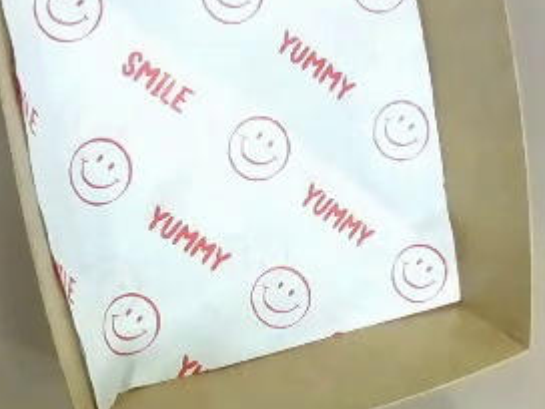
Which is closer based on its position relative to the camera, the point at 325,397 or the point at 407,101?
the point at 325,397

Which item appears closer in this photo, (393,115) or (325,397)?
(325,397)

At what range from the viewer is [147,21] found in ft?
0.61

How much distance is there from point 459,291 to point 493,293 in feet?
0.05

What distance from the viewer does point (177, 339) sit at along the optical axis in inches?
7.99

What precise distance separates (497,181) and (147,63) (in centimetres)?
10.5

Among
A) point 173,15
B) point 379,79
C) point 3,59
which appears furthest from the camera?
point 379,79

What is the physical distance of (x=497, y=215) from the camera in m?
0.21

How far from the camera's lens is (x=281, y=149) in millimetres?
204

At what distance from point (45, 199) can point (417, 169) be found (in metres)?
0.11

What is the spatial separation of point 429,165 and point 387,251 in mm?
29

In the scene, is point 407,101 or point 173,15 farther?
point 407,101

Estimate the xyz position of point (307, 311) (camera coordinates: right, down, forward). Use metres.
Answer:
(0.011, 0.032, 0.215)

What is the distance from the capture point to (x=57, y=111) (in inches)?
7.11

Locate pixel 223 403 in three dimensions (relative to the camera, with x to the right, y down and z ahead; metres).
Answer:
(-0.013, 0.055, 0.194)

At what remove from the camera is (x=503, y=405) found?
244 millimetres

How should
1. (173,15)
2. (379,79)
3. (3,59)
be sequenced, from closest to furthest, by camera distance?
(3,59), (173,15), (379,79)

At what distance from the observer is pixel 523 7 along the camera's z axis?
0.742ft

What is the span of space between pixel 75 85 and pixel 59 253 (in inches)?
1.78

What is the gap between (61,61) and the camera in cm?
17.9

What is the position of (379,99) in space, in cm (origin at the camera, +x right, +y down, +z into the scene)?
(3.2, -3.1, 21.2)

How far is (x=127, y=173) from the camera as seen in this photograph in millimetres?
192

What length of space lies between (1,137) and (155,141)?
0.04 metres
